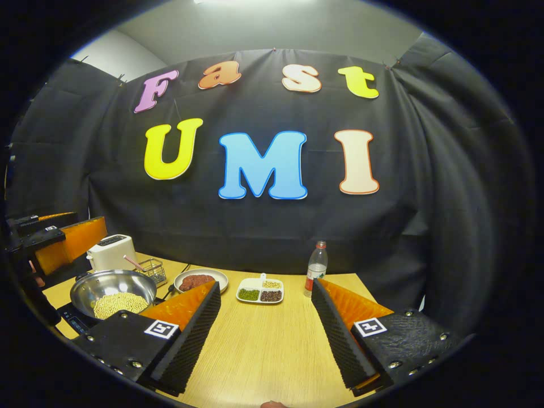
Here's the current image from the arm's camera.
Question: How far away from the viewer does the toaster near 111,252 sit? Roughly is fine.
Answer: ~46 cm.

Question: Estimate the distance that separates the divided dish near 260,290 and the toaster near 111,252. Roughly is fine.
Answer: ~59 cm.

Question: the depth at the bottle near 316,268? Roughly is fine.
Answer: ~54 cm.

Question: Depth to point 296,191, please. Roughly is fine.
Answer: ~71 cm.

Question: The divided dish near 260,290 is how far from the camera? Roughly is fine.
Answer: ~57 cm.

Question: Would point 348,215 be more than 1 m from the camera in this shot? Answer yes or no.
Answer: No.

